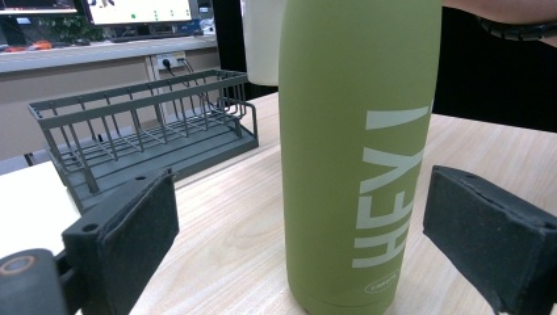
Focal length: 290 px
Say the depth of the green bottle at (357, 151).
11.1 cm
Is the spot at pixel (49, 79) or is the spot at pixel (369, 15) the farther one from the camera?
The spot at pixel (49, 79)
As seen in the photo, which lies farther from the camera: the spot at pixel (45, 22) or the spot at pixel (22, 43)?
The spot at pixel (45, 22)
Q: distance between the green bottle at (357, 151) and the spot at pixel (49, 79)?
161.4 cm
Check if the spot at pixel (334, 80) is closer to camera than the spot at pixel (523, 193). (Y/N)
Y
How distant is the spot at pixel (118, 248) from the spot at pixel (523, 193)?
34.8 cm
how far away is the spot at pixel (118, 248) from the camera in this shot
6.4 cm
